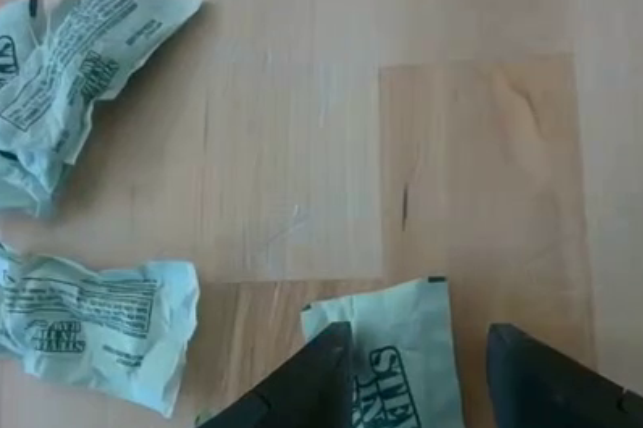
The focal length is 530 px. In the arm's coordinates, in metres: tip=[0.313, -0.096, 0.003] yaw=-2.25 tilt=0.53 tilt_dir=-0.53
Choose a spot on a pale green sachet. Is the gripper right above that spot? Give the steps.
Pale green sachet: pixel (96, 328)
Spot straight below the gripper: (422, 346)
Offset right in the picture ≈ -0.071 m
Offset up in the picture ≈ 0.004 m
Picture right, in the arm's axes = (cos(yaw), sin(yaw)) = (cos(-2.25), sin(-2.25)) = (-0.628, -0.778)
Picture up, in the arm's axes = (-sin(yaw), cos(yaw)) = (0.778, -0.628)
Move = offset right × picture right + offset up × picture up = -0.071 × (-0.628, -0.778) + 0.004 × (0.778, -0.628) = (0.048, 0.053) m
Goal = tip + move = (0.313, -0.096) + (0.048, 0.053) = (0.361, -0.043) m
Length of the move = √(0.048² + 0.053²) = 0.072 m
Lined up (within 0.02 m)? 0.072 ≥ 0.02, so no
